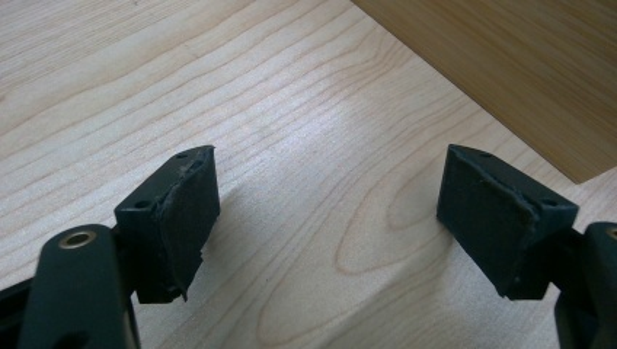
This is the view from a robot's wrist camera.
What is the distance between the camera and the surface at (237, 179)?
About 11 centimeters.

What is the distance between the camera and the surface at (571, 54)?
About 9 centimeters.

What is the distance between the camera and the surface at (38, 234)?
About 10 centimeters.

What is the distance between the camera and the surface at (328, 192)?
About 11 centimeters.

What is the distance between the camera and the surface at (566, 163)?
About 10 centimeters.

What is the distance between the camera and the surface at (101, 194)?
About 10 centimeters.

